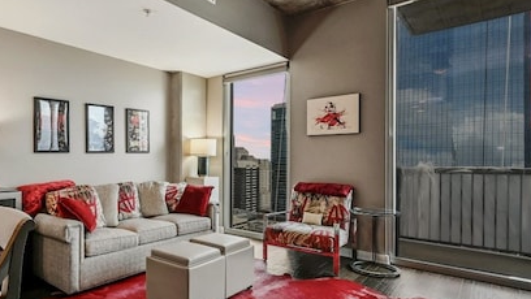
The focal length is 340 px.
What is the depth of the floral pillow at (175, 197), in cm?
427.7
